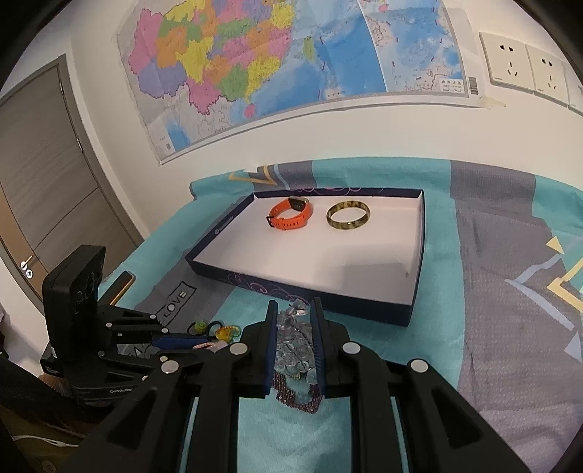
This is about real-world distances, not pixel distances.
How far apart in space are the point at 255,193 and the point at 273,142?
4.95 inches

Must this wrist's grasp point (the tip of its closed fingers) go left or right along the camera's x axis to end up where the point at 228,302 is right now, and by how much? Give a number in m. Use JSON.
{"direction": "left", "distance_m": 0.077}

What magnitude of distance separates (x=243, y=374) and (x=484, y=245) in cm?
27.0

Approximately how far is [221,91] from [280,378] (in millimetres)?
534

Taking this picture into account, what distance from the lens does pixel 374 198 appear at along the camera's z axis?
0.30 metres

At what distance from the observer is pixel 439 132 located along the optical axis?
0.26 metres

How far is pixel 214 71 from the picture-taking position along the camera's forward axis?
35.2 cm

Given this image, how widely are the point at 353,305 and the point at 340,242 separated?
4.34 inches

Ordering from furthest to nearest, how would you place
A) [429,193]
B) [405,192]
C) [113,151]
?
[113,151] > [429,193] > [405,192]

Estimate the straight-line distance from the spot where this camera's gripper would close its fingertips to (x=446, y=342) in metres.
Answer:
0.13

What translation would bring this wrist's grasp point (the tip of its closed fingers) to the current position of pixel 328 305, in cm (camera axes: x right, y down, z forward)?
(3.1, 1.2, 6.6)

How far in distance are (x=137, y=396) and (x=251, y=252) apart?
26.8cm

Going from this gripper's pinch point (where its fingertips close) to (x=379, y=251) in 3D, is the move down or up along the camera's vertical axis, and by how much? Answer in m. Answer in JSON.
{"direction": "up", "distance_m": 0.037}

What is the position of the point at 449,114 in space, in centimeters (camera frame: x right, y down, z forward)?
(23.8, -20.8, 22.7)

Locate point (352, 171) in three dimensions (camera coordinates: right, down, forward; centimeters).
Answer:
(10.5, -14.1, 36.7)

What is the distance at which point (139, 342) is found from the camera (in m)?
0.18

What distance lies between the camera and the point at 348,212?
314mm

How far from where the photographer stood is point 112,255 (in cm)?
110.5

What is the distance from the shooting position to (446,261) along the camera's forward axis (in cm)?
19.5

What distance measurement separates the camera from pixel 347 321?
0.19 m

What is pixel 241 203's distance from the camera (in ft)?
1.28

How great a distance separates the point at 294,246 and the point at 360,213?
10.7 centimetres

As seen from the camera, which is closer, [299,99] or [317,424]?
[317,424]

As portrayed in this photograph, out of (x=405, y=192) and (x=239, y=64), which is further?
(x=239, y=64)

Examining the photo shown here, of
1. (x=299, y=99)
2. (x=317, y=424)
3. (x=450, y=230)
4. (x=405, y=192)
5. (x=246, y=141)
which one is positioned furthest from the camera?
(x=246, y=141)

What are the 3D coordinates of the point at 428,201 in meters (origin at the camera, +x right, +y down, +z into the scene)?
(0.194, -0.072, 0.272)
